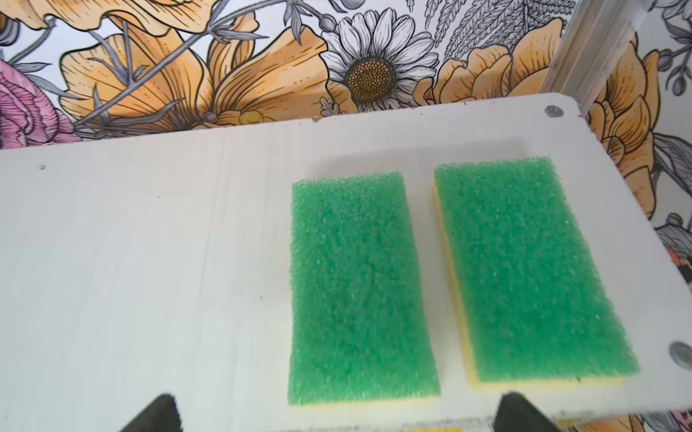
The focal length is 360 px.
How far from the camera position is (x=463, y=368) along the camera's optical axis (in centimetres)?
17.5

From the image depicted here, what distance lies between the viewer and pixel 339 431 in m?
0.169

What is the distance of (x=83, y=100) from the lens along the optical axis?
13.91 inches

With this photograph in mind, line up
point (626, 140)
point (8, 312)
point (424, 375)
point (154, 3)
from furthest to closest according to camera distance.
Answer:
point (626, 140), point (154, 3), point (8, 312), point (424, 375)

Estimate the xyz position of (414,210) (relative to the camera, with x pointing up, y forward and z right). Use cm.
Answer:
(0.3, 22.3, 4.3)

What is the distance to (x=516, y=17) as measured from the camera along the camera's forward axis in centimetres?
33.8

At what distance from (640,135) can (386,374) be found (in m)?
0.328

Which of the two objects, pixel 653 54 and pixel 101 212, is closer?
pixel 101 212

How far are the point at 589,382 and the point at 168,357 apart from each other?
20.4cm

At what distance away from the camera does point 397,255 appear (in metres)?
0.186

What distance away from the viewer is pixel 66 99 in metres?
0.351

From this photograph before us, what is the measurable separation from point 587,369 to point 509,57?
313 mm

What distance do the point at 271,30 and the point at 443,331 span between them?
11.06 inches

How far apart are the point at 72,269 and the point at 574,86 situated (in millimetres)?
463

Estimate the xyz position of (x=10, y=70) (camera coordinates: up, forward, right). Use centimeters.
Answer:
(13.0, 32.9, -32.1)

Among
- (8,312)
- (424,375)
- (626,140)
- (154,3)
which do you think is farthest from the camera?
(626,140)

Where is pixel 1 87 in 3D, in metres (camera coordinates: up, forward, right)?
(0.120, 0.342, -0.343)

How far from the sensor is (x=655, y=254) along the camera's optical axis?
0.647 ft

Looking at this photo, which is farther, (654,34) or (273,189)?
(654,34)

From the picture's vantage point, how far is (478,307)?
16.9 centimetres

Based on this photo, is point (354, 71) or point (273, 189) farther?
point (354, 71)

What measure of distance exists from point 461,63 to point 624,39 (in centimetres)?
14.1

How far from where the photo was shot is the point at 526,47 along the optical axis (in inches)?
14.37
